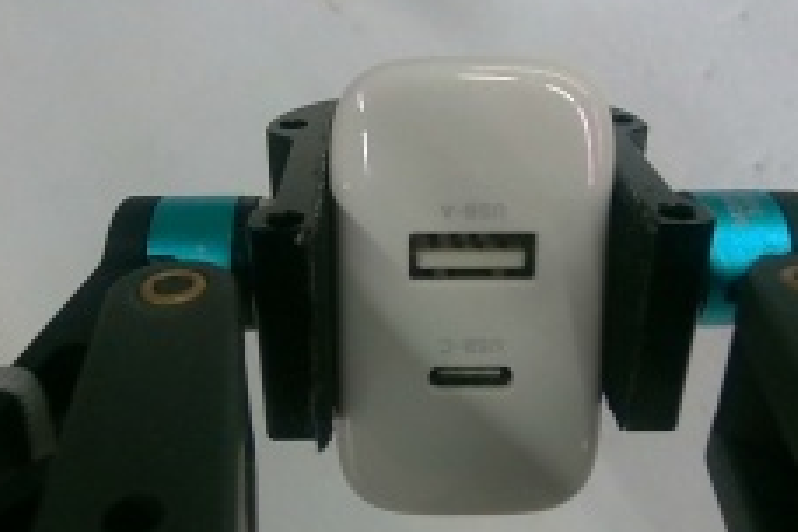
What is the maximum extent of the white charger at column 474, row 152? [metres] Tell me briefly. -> Best guess, 0.059 m.
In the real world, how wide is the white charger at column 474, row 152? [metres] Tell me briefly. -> Roughly 0.033 m.
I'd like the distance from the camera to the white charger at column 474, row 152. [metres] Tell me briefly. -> 0.093 m or so.
